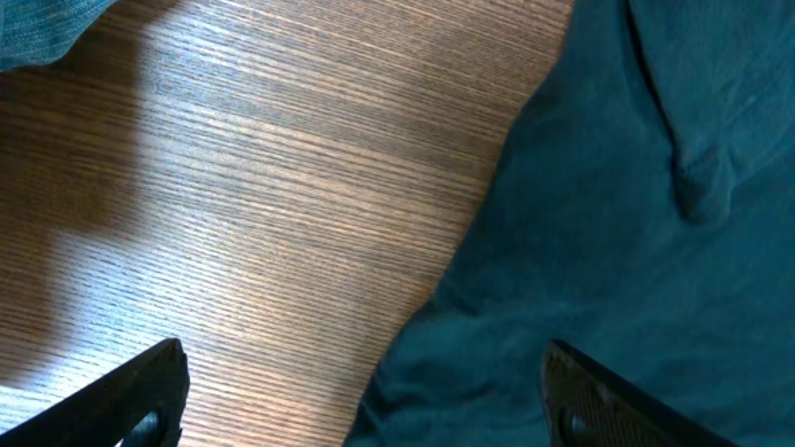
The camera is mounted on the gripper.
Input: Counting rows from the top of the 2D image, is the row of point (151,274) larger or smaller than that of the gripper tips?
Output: smaller
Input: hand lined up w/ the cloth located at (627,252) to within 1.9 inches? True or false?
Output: false
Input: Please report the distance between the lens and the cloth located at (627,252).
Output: ~6.5 inches
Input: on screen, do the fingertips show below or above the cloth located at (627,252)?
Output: below
